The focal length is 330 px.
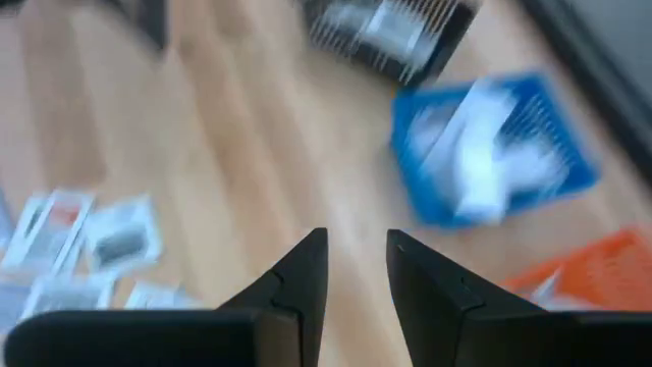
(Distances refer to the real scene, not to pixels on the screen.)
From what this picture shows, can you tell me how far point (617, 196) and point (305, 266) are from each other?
396mm

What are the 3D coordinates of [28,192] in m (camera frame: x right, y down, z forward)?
(-0.240, 0.007, 0.263)

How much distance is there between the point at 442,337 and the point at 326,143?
0.841 feet

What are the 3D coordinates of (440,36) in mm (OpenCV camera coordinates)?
(119, -154, 345)

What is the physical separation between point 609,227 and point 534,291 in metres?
0.142

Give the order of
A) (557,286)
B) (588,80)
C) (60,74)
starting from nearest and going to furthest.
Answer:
1. (557,286)
2. (60,74)
3. (588,80)

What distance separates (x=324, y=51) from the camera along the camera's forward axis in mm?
346

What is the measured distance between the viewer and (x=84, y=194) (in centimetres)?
26.7

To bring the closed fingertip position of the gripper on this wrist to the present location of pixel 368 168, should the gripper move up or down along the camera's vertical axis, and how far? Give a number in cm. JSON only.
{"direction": "up", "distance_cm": 3.2}

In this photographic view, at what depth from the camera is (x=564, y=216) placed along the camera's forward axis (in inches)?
12.55

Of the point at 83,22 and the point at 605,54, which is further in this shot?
the point at 605,54

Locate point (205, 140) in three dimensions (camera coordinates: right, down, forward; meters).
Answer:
(-0.110, -0.039, 0.297)

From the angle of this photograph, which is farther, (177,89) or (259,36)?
(259,36)

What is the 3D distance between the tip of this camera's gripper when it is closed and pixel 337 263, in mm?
174

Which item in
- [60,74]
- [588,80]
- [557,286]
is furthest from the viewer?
[588,80]

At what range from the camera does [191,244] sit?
267mm

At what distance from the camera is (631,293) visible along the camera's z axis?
0.853 feet

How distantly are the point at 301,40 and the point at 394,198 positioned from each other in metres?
0.192

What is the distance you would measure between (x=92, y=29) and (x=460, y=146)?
366 mm

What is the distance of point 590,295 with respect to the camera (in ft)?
0.847

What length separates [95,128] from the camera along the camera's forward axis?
287 millimetres

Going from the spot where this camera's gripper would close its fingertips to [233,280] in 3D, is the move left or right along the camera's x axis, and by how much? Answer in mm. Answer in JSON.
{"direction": "left", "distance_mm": 84}

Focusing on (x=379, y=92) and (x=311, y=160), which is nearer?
(x=311, y=160)

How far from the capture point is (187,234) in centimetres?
26.8

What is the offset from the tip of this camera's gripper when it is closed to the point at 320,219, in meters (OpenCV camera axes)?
(-0.016, 0.013, 0.178)

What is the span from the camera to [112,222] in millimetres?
262

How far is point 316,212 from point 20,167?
0.806 ft
